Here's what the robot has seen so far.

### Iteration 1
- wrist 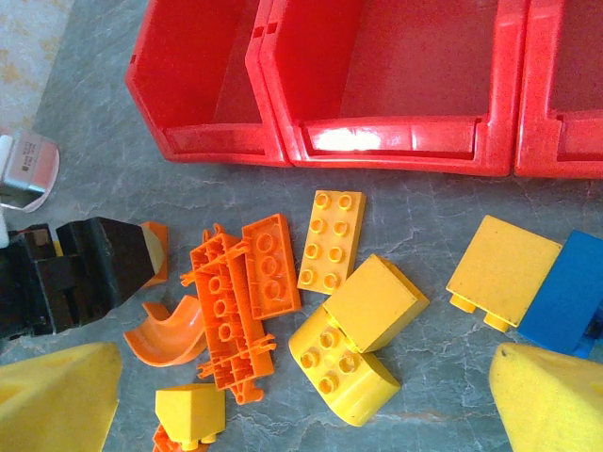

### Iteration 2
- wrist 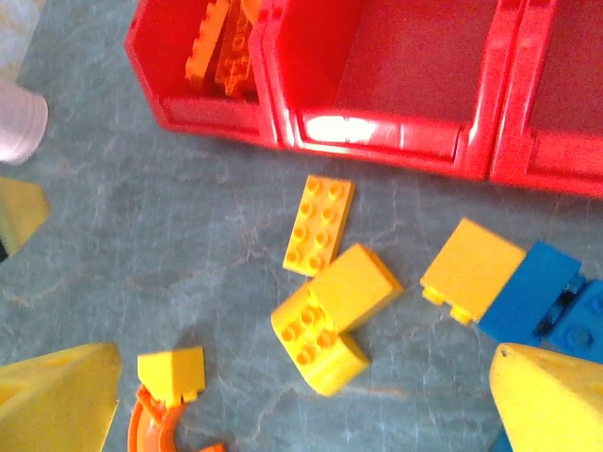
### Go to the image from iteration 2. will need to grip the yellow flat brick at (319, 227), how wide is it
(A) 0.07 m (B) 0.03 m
B

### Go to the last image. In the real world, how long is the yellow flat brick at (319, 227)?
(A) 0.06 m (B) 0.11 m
A

